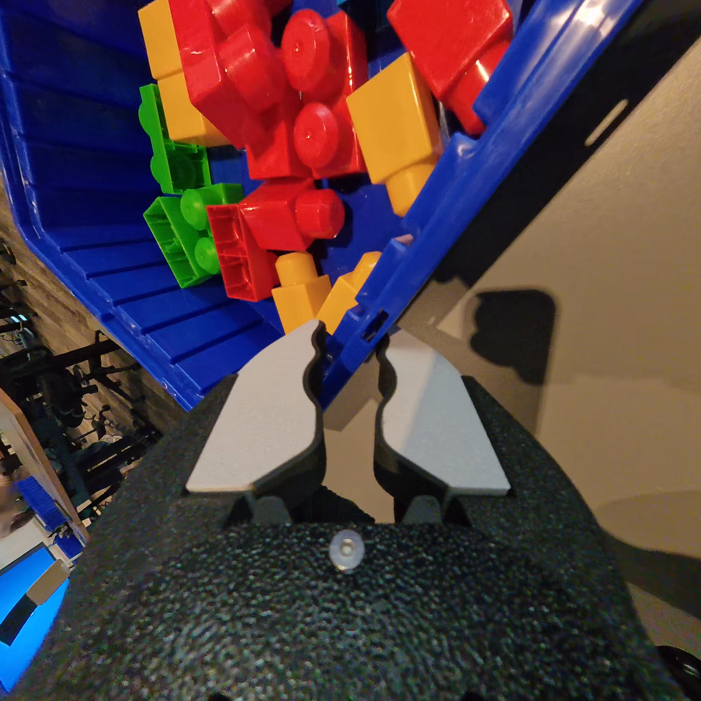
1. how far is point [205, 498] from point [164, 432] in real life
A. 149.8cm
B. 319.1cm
B
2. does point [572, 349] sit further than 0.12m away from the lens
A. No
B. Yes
B
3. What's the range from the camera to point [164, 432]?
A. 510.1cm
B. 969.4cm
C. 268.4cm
C
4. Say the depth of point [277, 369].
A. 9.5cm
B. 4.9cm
A
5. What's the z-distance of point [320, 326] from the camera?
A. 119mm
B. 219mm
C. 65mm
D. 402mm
A
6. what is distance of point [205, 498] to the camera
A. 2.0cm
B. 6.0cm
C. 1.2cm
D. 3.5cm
B
